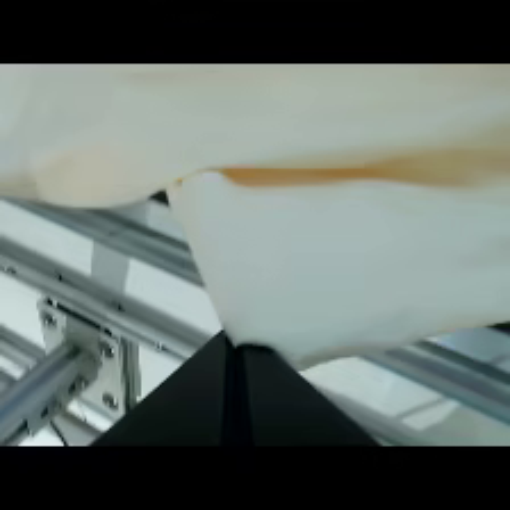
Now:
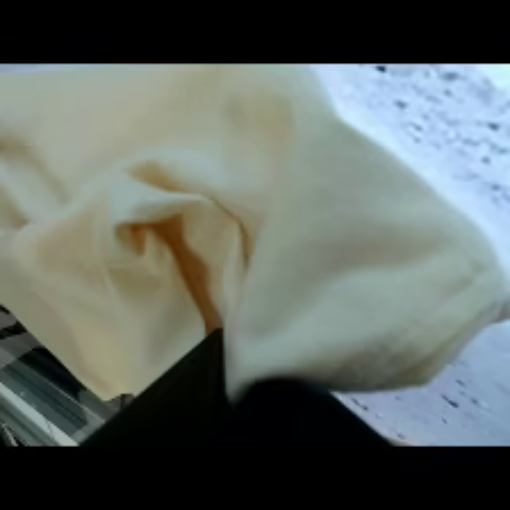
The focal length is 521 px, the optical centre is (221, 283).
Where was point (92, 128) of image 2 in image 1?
out of view
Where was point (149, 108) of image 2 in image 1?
out of view
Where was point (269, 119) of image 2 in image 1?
out of view
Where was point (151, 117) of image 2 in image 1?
out of view
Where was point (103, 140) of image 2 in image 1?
out of view
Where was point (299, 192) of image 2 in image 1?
out of view
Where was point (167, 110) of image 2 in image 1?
out of view
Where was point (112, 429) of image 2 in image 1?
on the gripper
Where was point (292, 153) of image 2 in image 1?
out of view
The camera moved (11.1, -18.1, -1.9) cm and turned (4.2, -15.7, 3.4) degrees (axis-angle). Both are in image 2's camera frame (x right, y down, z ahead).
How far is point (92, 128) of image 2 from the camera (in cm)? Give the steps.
Match in image 1: out of view, so can't triangulate
Depth by eye ≈ 18.8 cm
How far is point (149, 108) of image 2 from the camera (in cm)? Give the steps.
Match in image 1: out of view, so can't triangulate
Depth by eye ≈ 17.1 cm
